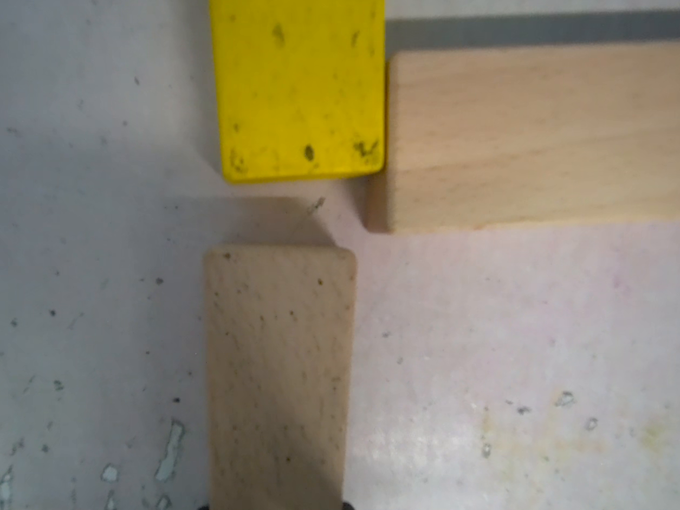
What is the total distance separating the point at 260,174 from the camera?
0.218ft

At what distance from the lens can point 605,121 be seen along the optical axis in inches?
3.17

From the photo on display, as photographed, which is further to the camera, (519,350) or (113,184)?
(519,350)

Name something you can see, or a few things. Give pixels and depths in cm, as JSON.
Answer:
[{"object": "held tan plank", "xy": [278, 375], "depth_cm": 7.0}, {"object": "upright yellow plank", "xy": [300, 66], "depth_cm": 6.7}]

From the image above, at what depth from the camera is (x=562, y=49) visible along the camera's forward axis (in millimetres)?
77

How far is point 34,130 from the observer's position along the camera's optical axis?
6.7 cm

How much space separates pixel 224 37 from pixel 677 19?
0.304ft

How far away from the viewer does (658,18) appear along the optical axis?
94 mm

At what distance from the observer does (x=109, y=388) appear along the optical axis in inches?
2.91

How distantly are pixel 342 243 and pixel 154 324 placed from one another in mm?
46

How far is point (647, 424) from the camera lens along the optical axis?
0.107m

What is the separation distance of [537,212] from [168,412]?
88 mm

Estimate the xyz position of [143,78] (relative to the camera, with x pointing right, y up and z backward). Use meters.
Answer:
(-0.039, 0.033, -0.071)

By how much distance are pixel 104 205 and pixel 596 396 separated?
126 millimetres

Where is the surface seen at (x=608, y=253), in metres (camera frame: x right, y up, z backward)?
(0.061, -0.001, -0.098)

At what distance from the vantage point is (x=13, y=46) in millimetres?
65

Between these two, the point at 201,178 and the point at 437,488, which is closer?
the point at 201,178
